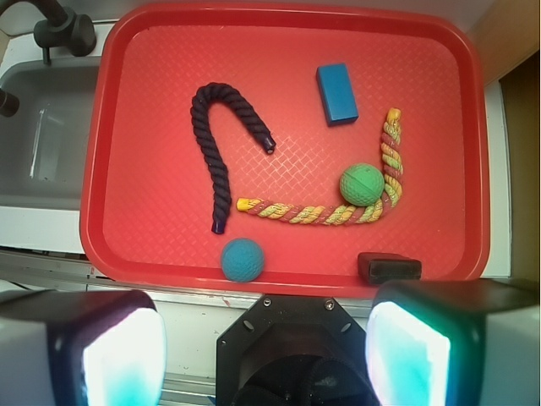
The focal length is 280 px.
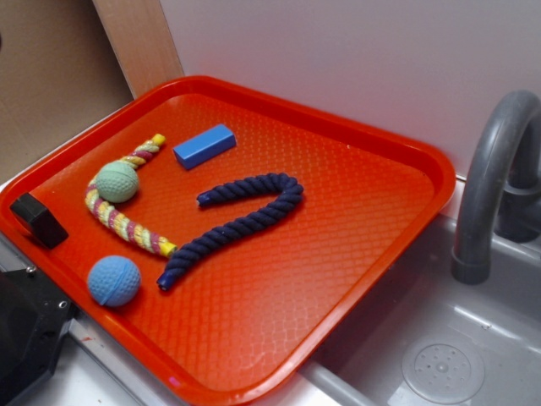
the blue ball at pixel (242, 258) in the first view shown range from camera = 25cm.
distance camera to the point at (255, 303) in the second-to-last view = 27cm.
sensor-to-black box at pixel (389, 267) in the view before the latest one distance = 24cm.
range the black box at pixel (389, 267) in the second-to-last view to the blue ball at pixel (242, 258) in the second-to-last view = 13cm.
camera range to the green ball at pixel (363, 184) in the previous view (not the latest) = 25cm.
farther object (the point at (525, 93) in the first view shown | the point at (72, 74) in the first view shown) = The point at (72, 74) in the first view shown.
